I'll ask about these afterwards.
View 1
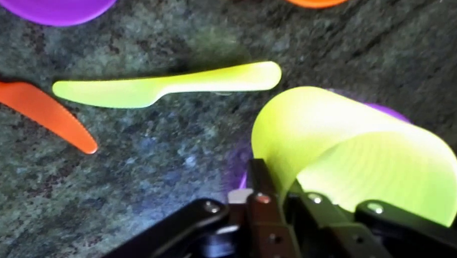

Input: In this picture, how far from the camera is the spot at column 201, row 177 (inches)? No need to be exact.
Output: 13 inches
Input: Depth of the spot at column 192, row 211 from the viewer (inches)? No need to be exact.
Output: 5 inches
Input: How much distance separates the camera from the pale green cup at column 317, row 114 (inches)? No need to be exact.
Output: 6 inches
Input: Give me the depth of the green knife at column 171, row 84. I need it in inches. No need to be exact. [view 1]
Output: 11 inches
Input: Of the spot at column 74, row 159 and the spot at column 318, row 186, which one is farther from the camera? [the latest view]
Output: The spot at column 74, row 159
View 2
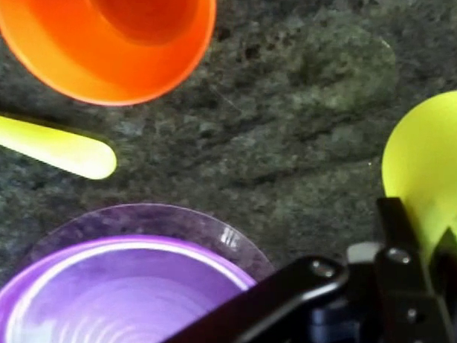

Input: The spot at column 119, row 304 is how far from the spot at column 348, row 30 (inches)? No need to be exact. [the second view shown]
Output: 8 inches
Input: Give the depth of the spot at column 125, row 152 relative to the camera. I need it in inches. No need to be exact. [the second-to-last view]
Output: 12 inches
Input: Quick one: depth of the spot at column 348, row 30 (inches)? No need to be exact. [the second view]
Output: 11 inches
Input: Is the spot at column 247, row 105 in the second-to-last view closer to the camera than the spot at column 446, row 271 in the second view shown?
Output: No
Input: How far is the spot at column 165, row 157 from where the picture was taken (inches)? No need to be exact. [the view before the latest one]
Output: 12 inches
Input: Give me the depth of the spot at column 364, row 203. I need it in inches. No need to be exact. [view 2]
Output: 12 inches
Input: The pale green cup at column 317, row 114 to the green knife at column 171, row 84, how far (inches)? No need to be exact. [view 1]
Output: 6 inches
